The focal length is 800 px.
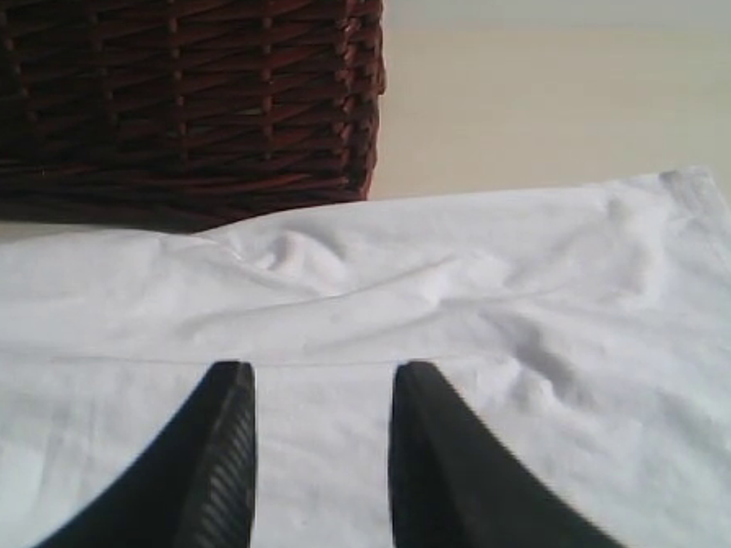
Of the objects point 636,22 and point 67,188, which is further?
point 636,22

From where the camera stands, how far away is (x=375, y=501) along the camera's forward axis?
31.4 centimetres

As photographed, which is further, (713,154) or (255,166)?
(713,154)

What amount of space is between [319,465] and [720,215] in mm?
282

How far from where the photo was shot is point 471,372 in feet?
1.19

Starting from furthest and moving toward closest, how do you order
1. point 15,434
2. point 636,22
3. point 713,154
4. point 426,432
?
1. point 636,22
2. point 713,154
3. point 15,434
4. point 426,432

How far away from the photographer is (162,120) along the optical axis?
1.330 ft

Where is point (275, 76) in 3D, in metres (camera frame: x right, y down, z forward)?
(-0.044, -0.097, 0.387)

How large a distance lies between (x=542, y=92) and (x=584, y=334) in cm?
24.9

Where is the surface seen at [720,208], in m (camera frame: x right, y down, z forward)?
(0.201, -0.038, 0.471)

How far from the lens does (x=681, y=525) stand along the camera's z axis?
1.029ft

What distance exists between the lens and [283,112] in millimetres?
401

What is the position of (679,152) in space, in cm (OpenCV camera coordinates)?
(19.7, -7.7, 51.7)

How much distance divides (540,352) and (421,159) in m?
0.17

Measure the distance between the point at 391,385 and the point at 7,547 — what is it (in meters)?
0.16

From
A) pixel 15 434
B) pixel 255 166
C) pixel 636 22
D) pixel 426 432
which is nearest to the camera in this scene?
pixel 426 432

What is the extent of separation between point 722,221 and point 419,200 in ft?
0.55

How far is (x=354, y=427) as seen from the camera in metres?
0.34

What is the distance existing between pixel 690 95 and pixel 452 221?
0.24 m

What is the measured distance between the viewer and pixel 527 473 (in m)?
0.09

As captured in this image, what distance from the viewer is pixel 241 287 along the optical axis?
399 millimetres

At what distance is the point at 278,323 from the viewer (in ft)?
1.25

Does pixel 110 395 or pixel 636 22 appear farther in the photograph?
pixel 636 22
